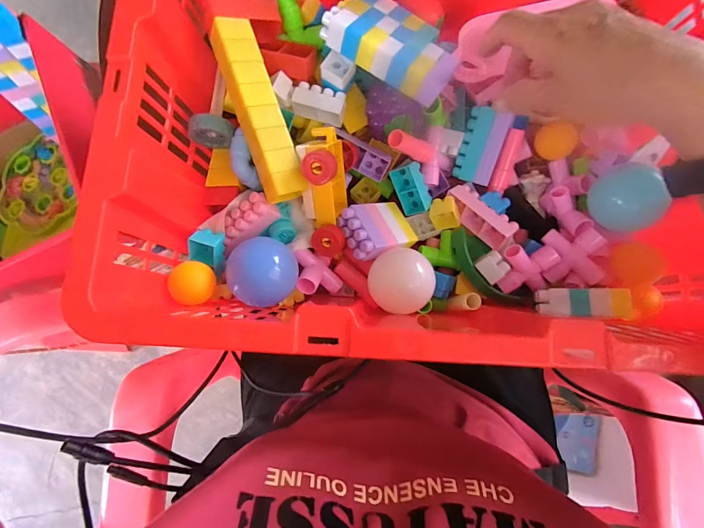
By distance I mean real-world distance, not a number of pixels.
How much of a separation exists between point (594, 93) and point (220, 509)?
327mm

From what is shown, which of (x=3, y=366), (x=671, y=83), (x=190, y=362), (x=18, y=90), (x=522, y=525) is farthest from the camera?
(x=3, y=366)

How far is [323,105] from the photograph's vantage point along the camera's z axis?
0.321 meters

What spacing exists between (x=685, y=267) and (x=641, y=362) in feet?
0.437

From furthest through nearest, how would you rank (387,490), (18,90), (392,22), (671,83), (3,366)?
(3,366) → (18,90) → (392,22) → (387,490) → (671,83)

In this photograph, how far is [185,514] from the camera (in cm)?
19.1

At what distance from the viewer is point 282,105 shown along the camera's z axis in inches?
12.83

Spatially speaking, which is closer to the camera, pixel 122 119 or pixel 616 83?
pixel 616 83

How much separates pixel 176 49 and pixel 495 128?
0.285m

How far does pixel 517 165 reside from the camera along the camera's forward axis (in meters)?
0.364

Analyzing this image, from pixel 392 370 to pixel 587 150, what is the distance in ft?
0.952

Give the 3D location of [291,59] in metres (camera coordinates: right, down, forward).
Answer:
(-0.055, -0.185, 0.321)

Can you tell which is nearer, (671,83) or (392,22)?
(671,83)

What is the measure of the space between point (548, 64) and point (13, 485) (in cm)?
127.9

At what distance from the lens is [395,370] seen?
0.387 metres

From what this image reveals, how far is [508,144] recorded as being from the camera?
1.117 feet

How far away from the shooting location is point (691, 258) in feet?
0.912

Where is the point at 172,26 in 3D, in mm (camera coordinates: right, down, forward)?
(-139, -183, 275)

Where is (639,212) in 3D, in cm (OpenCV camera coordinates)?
(23.7, -4.2, 29.3)

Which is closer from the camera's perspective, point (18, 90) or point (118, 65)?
point (118, 65)

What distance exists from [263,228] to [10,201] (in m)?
0.457

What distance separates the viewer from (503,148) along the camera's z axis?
342mm

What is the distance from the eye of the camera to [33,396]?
87.4 centimetres
